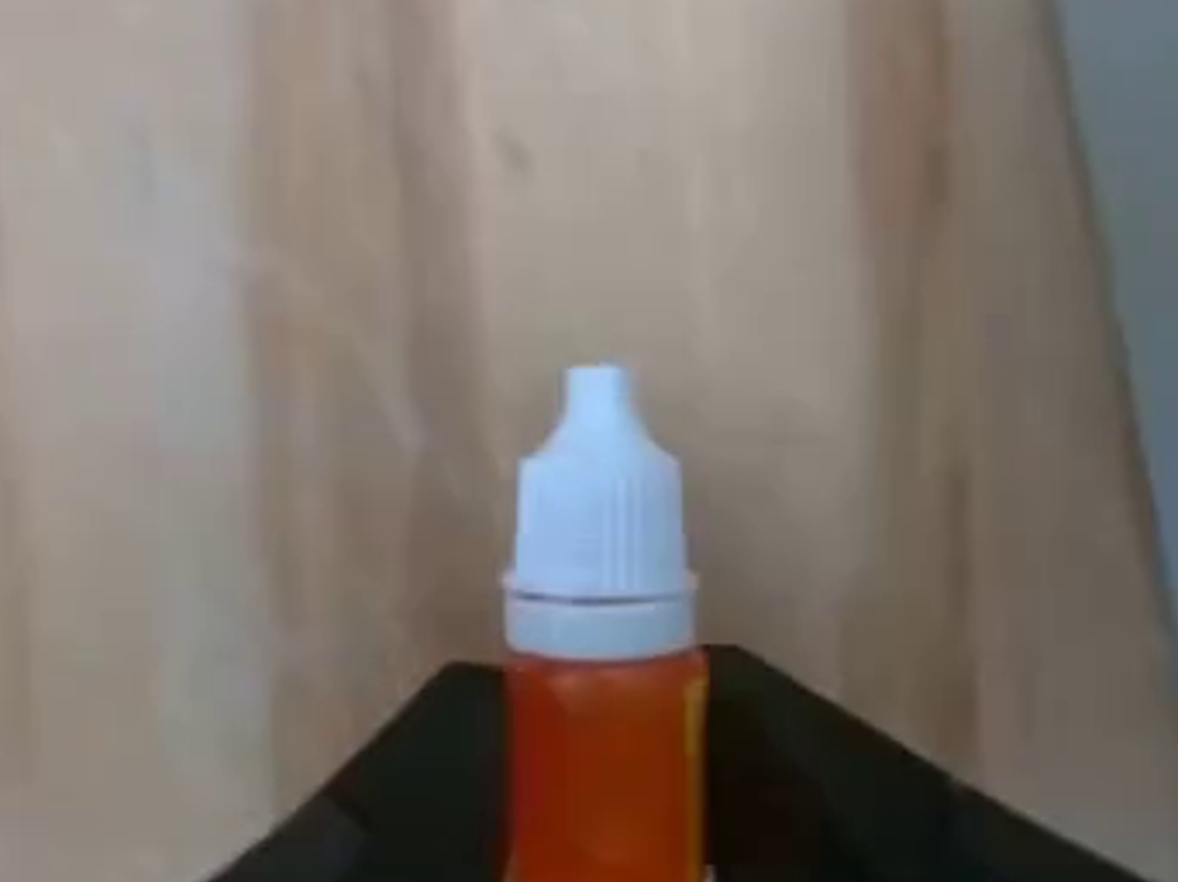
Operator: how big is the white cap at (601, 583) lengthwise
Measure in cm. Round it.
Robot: 3 cm
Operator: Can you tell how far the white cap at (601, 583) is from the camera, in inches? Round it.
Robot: 4 in
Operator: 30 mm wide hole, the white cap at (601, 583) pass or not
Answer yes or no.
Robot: Yes
